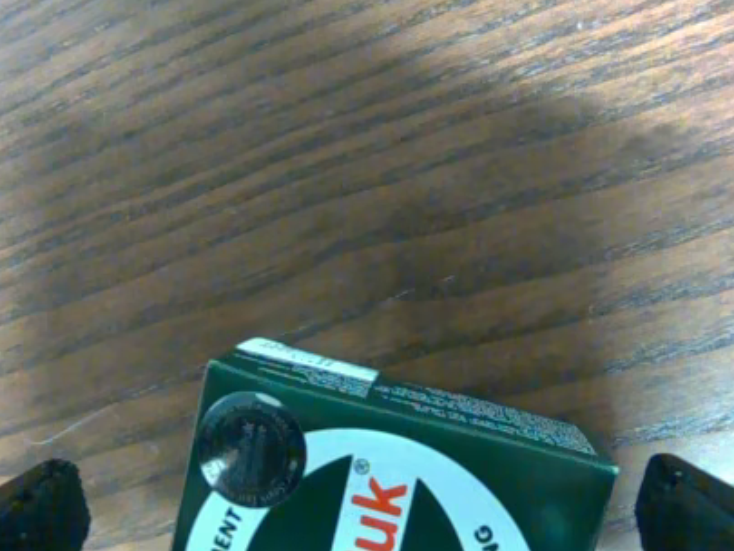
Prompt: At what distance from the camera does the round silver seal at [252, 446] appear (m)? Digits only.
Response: 0.087

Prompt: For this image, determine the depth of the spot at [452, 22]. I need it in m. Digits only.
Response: 0.108

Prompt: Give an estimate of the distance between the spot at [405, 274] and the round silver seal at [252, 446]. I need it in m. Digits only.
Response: 0.042

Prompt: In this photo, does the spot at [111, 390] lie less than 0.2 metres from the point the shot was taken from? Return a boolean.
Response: True

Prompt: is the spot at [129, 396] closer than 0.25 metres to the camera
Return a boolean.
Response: True

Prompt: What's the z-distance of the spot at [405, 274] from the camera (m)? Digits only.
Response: 0.110

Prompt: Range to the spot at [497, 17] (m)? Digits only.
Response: 0.107

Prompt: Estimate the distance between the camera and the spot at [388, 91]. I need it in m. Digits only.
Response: 0.109

